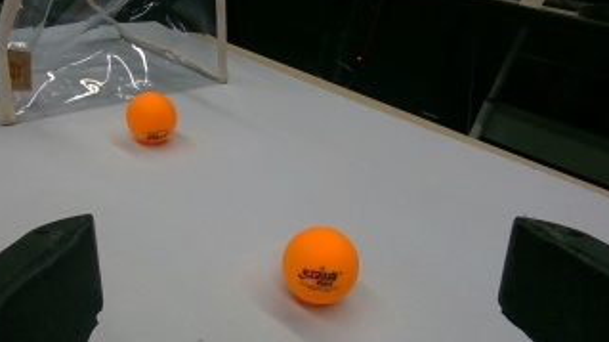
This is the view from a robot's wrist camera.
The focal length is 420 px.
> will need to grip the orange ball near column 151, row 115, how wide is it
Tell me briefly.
Around 0.039 metres, I'd say.
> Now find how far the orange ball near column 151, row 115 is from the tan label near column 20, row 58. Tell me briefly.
Just about 0.121 metres.
